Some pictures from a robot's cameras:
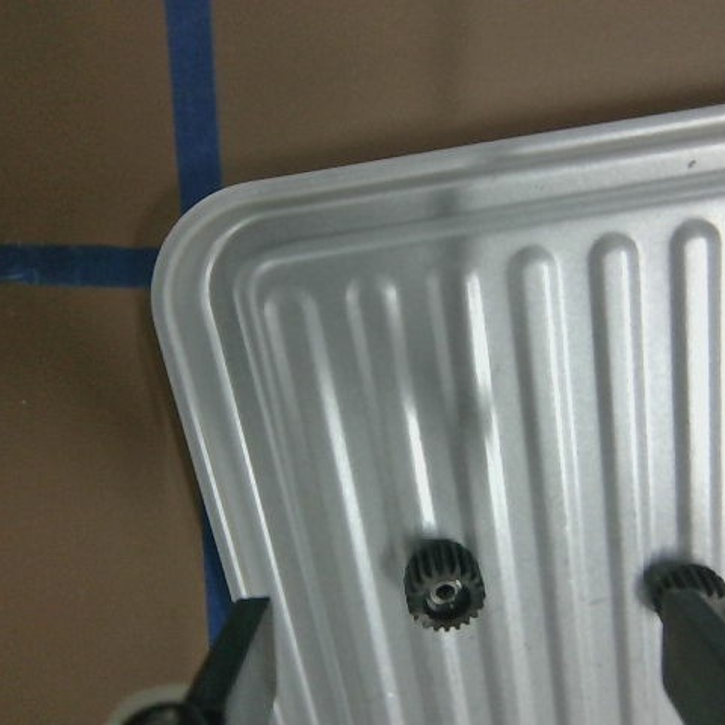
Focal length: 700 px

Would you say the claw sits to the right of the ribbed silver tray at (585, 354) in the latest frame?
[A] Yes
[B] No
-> B
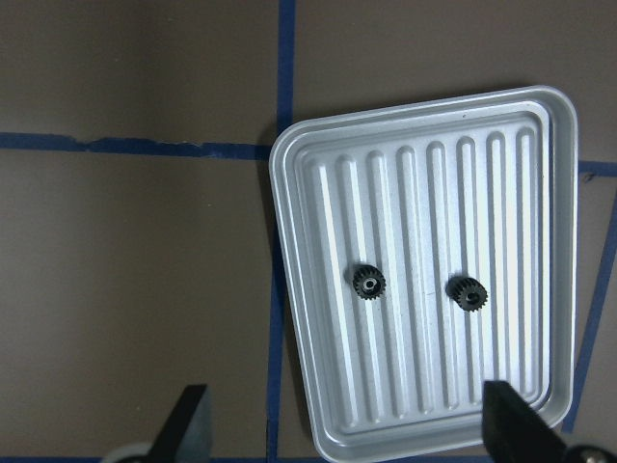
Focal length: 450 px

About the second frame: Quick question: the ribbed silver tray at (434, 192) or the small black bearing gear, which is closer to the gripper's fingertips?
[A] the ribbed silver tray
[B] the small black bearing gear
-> B
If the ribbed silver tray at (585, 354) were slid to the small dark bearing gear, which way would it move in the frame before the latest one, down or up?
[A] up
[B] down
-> B
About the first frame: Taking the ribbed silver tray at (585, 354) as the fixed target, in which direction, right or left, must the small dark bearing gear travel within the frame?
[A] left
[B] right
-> B
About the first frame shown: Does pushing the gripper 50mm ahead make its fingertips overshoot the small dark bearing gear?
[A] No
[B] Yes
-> B
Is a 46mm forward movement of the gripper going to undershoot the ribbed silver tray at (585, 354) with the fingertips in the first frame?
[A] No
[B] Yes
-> A
